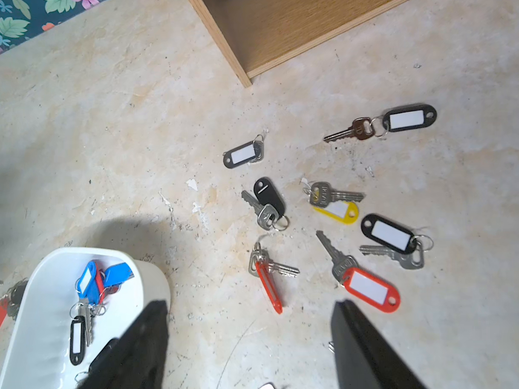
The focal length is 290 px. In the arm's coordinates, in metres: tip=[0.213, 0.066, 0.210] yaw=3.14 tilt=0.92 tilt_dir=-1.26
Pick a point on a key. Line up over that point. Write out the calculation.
Key: at (360, 130)
Spot straight below the gripper: (323, 294)
Error right in the image ≈ 0.055 m
Error up in the image ≈ 0.150 m
Image right, in the arm's axes = (cos(yaw), sin(yaw)) = (cos(3.14), sin(3.14)) = (-1.000, 0.002)
Image up, in the arm's axes = (-sin(yaw), cos(yaw)) = (-0.002, -1.000)
Move = error right * image right + error up * image up = 0.055 * (-1.000, 0.002) + 0.150 * (-0.002, -1.000) = (-0.055, -0.150) m
New position = tip + move = (0.213, 0.066) + (-0.055, -0.150) = (0.158, -0.084) m
Length of the move = sqrt((-0.055)^2 + (-0.150)^2) = 0.160 m
Lined up before moving (within 0.02 m)? 0.160 >= 0.02, so no
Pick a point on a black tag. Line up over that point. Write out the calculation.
Black tag: at (266, 194)
Spot straight below the gripper: (323, 294)
Error right in the image ≈ -0.051 m
Error up in the image ≈ 0.094 m
Image right, in the arm's axes = (cos(yaw), sin(yaw)) = (cos(3.14), sin(3.14)) = (-1.000, 0.002)
Image up, in the arm's axes = (-sin(yaw), cos(yaw)) = (-0.002, -1.000)
Move = error right * image right + error up * image up = -0.051 * (-1.000, 0.002) + 0.094 * (-0.002, -1.000) = (0.051, -0.094) m
New position = tip + move = (0.213, 0.066) + (0.051, -0.094) = (0.264, -0.028) m
Length of the move = sqrt(0.051^2 + (-0.094)^2) = 0.107 m
Lined up before moving (within 0.02 m)? 0.107 >= 0.02, so no
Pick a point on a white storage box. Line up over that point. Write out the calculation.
White storage box: at (36, 381)
Spot straight below the gripper: (323, 294)
Error right in the image ≈ -0.312 m
Error up in the image ≈ -0.087 m
Image right, in the arm's axes = (cos(yaw), sin(yaw)) = (cos(3.14), sin(3.14)) = (-1.000, 0.002)
Image up, in the arm's axes = (-sin(yaw), cos(yaw)) = (-0.002, -1.000)
Move = error right * image right + error up * image up = -0.312 * (-1.000, 0.002) + (-0.087) * (-0.002, -1.000) = (0.312, 0.086) m
New position = tip + move = (0.213, 0.066) + (0.312, 0.086) = (0.525, 0.152) m
Length of the move = sqrt(0.312^2 + 0.086^2) = 0.324 m
Lined up before moving (within 0.02 m)? 0.324 >= 0.02, so no
